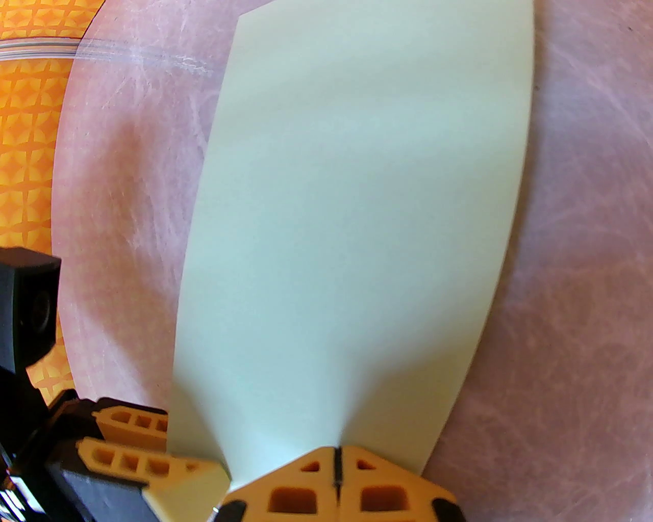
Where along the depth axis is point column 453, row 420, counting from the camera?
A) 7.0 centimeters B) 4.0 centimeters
A) 7.0 centimeters
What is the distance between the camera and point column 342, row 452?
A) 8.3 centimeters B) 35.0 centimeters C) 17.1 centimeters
A) 8.3 centimeters
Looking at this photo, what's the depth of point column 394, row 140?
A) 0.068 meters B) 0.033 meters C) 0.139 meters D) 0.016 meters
A) 0.068 meters
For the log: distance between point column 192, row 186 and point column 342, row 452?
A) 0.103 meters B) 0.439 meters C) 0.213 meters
A) 0.103 meters
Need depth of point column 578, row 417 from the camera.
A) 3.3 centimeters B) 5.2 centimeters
B) 5.2 centimeters
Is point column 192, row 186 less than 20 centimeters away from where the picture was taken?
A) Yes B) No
A) Yes
